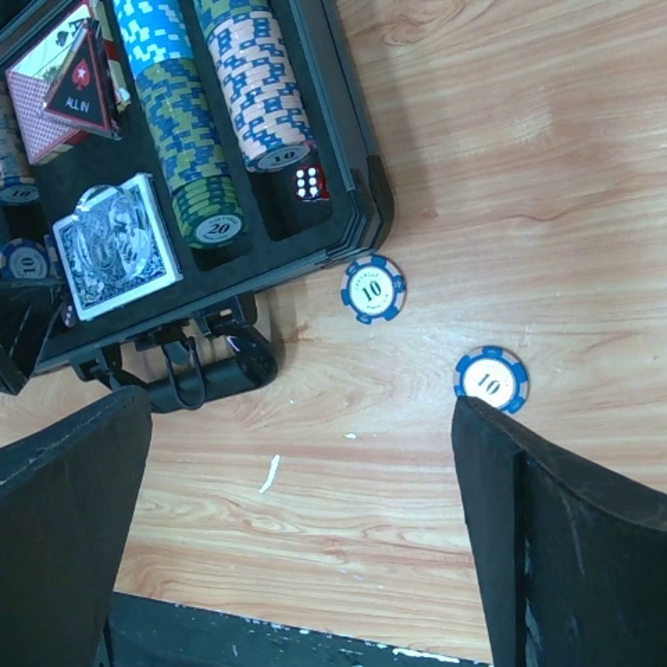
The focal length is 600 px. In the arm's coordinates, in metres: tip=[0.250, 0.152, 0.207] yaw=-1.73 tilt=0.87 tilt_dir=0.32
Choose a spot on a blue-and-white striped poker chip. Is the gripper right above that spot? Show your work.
Blue-and-white striped poker chip: at (489, 368)
Spot straight below the gripper: (490, 319)
Error right in the image ≈ 0.001 m
Error up in the image ≈ -0.026 m
Image right, in the arm's axes = (cos(yaw), sin(yaw)) = (cos(-1.73), sin(-1.73)) = (-0.159, -0.987)
Image up, in the arm's axes = (-sin(yaw), cos(yaw)) = (0.987, -0.159)
Move = error right * image right + error up * image up = 0.001 * (-0.159, -0.987) + (-0.026) * (0.987, -0.159) = (-0.026, 0.003) m
Target = tip + move = (0.250, 0.152) + (-0.026, 0.003) = (0.224, 0.155) m
Length of the move = sqrt((-0.026)^2 + 0.003^2) = 0.026 m
Lined up (within 0.02 m)? 0.026 >= 0.02, so no
